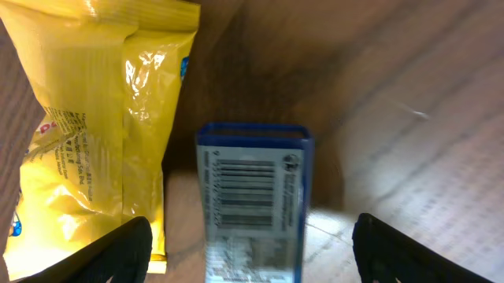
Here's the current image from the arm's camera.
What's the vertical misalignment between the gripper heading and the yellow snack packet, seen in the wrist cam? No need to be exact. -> 6 cm up in the tool frame.
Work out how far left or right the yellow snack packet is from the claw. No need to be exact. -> Probably 5 cm to the left.
